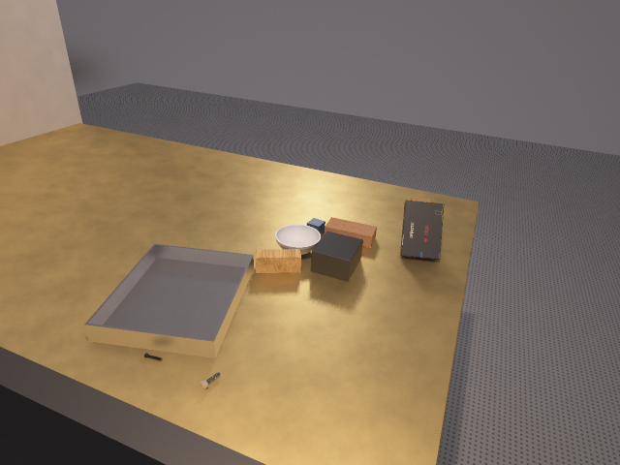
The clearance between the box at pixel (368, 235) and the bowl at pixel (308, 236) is 3.5 cm.
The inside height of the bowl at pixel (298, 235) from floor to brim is 2.9 cm.
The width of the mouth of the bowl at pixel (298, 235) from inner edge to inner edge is 8.7 cm.
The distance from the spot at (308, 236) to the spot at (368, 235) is 12.7 cm.
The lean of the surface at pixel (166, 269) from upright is 90°.
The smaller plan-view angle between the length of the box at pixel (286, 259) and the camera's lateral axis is 6°.
